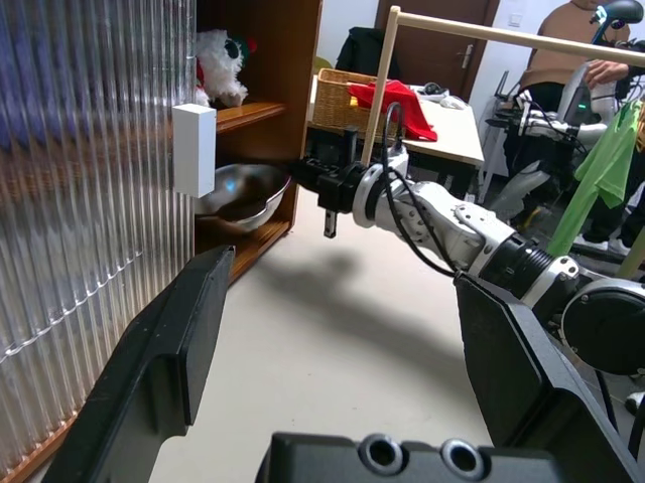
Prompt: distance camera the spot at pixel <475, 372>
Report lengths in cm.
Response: 9.7 cm.

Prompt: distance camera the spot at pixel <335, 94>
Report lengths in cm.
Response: 113.9 cm.

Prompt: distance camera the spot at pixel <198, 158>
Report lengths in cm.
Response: 26.1 cm.

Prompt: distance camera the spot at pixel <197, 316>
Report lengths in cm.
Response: 7.4 cm.

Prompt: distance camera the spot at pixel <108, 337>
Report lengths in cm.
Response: 25.7 cm.

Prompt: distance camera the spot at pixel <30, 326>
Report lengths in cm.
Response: 19.9 cm.

